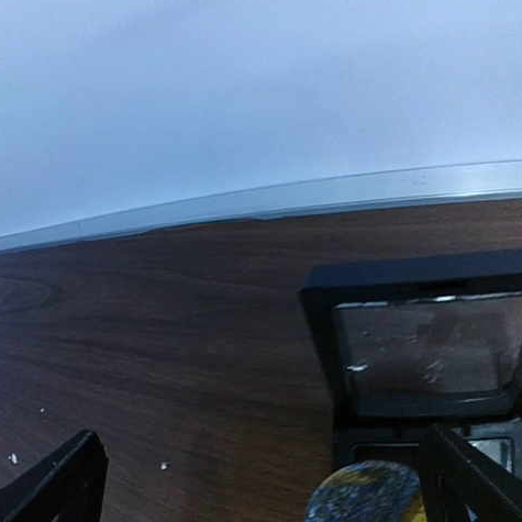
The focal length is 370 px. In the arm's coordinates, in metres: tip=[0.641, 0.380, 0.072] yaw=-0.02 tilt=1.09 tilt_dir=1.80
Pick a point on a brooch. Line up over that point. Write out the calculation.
Brooch: at (362, 496)
Going straight down, the gripper lands at: (317, 462)
Error right in the image ≈ 0.019 m
Error up in the image ≈ -0.015 m
Image right, in the arm's axes = (cos(yaw), sin(yaw)) = (cos(-0.02), sin(-0.02)) = (1.000, -0.020)
Image up, in the arm's axes = (-sin(yaw), cos(yaw)) = (0.020, 1.000)
Move = error right × image right + error up × image up = 0.019 × (1.000, -0.020) + (-0.015) × (0.020, 1.000) = (0.019, -0.015) m
Target = tip + move = (0.641, 0.380) + (0.019, -0.015) = (0.660, 0.365) m
Length of the move = √(0.019² + (-0.015)²) = 0.024 m
Lined up already (within 0.02 m)? 0.024 ≥ 0.02, so no
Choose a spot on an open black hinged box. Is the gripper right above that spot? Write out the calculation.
Open black hinged box: at (436, 348)
Going straight down, the gripper lands at: (317, 462)
Error right in the image ≈ 0.050 m
Error up in the image ≈ 0.022 m
Image right, in the arm's axes = (cos(yaw), sin(yaw)) = (cos(-0.02), sin(-0.02)) = (1.000, -0.020)
Image up, in the arm's axes = (-sin(yaw), cos(yaw)) = (0.020, 1.000)
Move = error right × image right + error up × image up = 0.050 × (1.000, -0.020) + 0.022 × (0.020, 1.000) = (0.050, 0.021) m
Target = tip + move = (0.641, 0.380) + (0.050, 0.021) = (0.691, 0.401) m
Length of the move = √(0.050² + 0.021²) = 0.054 m
Lined up (within 0.02 m)? 0.054 ≥ 0.02, so no
